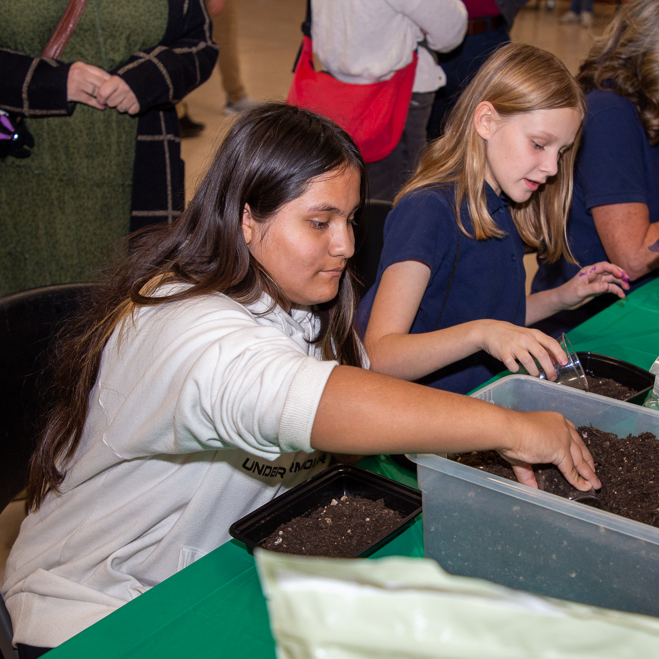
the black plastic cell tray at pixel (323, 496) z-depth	1.30 m.
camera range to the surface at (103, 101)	2.16 m.
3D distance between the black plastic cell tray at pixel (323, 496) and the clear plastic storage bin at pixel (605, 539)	0.40 m.
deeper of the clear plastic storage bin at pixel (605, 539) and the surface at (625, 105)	The surface at (625, 105).
